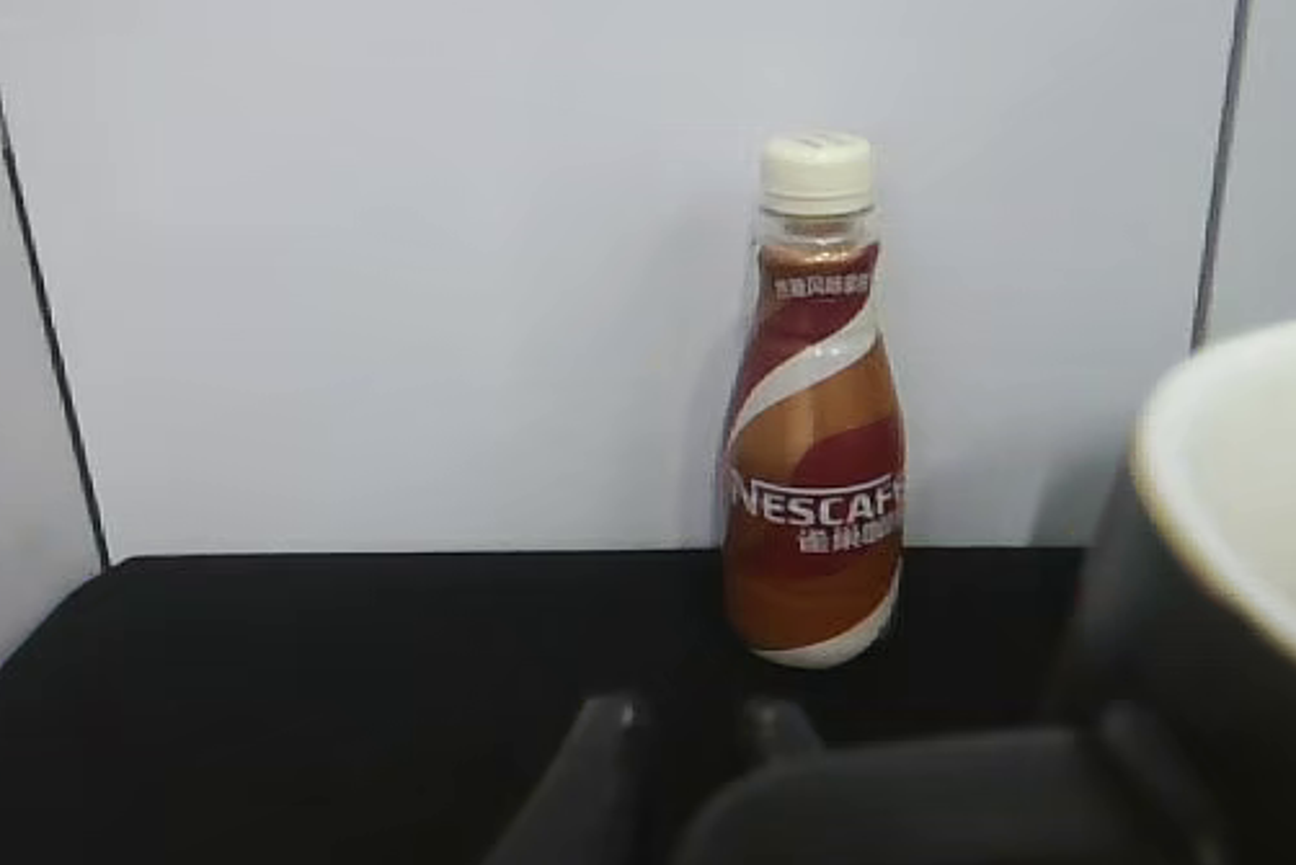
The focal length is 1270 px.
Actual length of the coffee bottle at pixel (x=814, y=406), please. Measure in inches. It's about 6.2 inches long.
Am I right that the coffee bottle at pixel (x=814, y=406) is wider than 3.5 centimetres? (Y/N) Y
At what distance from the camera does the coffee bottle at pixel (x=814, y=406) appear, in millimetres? I'd estimate 369 millimetres.
